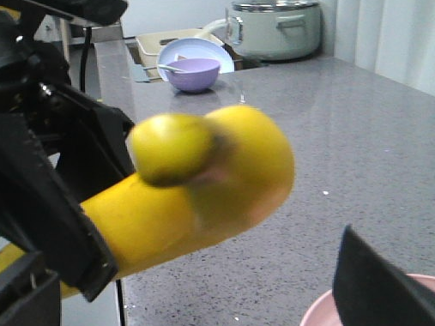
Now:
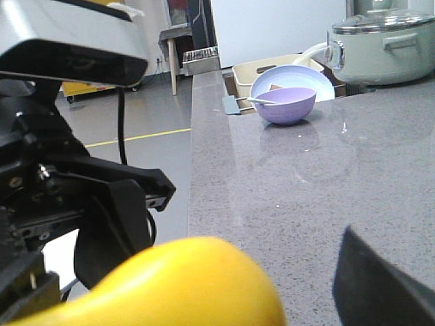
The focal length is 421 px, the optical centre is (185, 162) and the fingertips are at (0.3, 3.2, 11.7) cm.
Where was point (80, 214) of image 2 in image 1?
[62, 137]
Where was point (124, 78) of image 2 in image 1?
[105, 18]
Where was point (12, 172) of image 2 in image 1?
[17, 88]
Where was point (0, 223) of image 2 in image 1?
[20, 127]
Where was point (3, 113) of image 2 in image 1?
out of view
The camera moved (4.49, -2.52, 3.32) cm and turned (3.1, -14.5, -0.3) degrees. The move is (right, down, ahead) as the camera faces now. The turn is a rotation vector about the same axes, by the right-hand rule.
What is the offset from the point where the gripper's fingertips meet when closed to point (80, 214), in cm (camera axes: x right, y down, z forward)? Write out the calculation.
Same point in image 1: (62, 137)
Lens distortion: small
Without the rotation = (62, 137) rotated by (-3.1, 14.5, 0.3) degrees = (172, 160)
Disparity in x = 172 - 80 = 92 px
Pixels from centre = 172 - 185 = -13 px
Depth = (focal length × move right - pixels from centre × move ahead) / disparity = (421 × 4.49 - (-13) × 3.32) / 92 = (1890.29 - (-43.16)) / 92 = 1933.45 / 92 = 21.0 cm
Right of the camera = (x - centre x) × depth / focal length = (80 - 185) × 21.0 / 421 = -5.2 cm
Down from the camera = (y - centre y) × depth / focal length = (214 - 162) × 21.0 / 421 = 2.6 cm
Offset = (right, down, depth) - fingertips = (-5.2, 2.6, 21.0) - (0.3, 3.2, 11.7) = (-5.5, -0.6, 9.3) cm
Is that point where the fingertips would close? no
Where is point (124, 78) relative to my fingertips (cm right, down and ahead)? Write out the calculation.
Same point in image 1: (105, 18)
Lens distortion: small
Without the rotation = (105, 18) rotated by (-3.1, 14.5, 0.3) degrees = (214, 45)
Disparity in x = 214 - 124 = 90 px
Pixels from centre = 214 - 185 = 29 px
Depth = (focal length × move right - pixels from centre × move ahead) / disparity = (421 × 4.49 - 29 × 3.32) / 90 = (1890.29 - 96.28) / 90 = 1794.01 / 90 = 19.9 cm
Right of the camera = (x - centre x) × depth / focal length = (124 - 185) × 19.9 / 421 = -2.9 cm
Down from the camera = (y - centre y) × depth / focal length = (78 - 162) × 19.9 / 421 = -4.0 cm
Offset = (right, down, depth) - fingertips = (-2.9, -4.0, 19.9) - (0.3, 3.2, 11.7) = (-3.2, -7.2, 8.2) cm
Is that point where the fingertips would close? no
